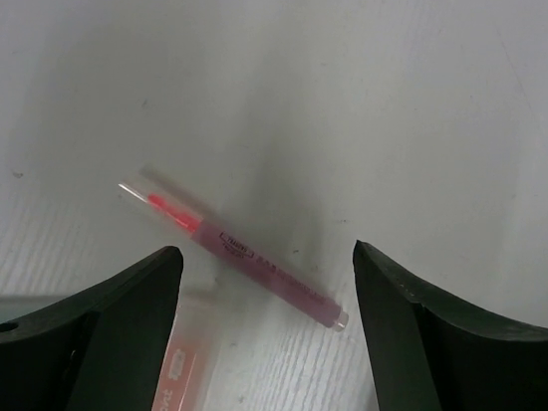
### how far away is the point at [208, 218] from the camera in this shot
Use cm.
18.2 cm.

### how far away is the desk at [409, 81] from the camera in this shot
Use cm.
19.6 cm.

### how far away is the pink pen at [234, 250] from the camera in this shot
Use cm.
18.0 cm.

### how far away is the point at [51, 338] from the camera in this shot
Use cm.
6.8 cm.

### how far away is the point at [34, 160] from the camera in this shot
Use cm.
17.4 cm.

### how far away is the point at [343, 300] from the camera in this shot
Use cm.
18.9 cm.

